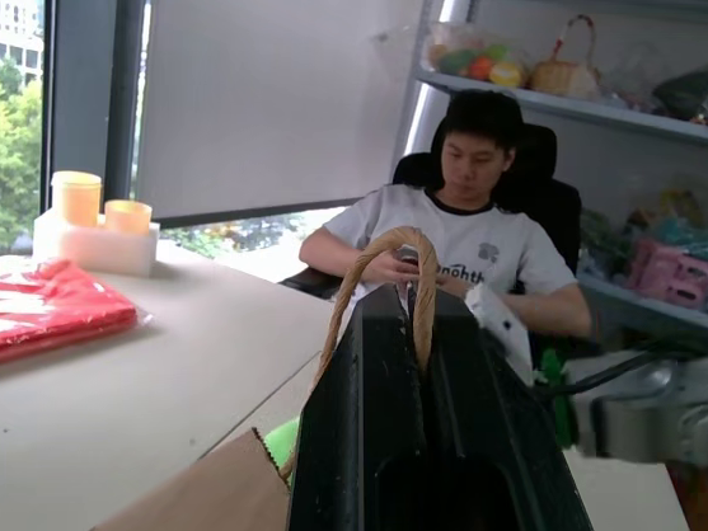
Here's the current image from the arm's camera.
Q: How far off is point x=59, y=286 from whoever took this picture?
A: 21 inches from the camera.
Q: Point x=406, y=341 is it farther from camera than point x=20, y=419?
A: No
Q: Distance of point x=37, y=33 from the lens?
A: Roughly 37 inches from the viewpoint.
